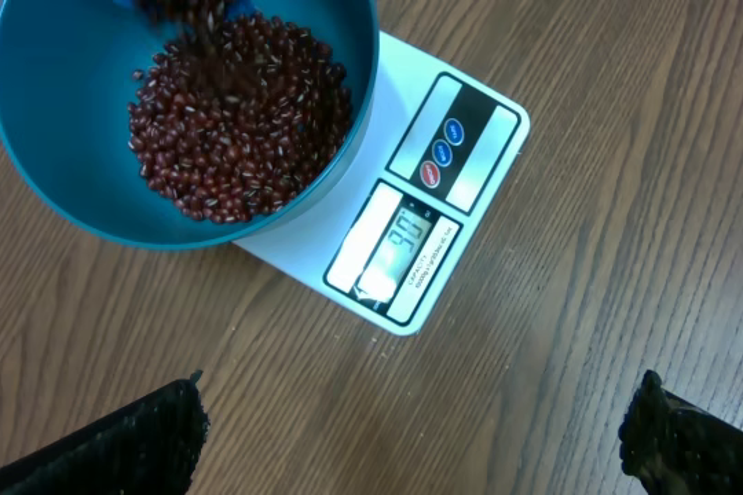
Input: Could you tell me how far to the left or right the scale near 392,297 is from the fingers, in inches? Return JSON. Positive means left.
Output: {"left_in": 0.7}
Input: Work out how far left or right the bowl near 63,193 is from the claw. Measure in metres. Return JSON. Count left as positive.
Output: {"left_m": 0.152}
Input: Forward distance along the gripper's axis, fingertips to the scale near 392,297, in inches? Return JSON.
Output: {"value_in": 5.7}
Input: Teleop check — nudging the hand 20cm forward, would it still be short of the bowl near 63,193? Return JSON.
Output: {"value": false}
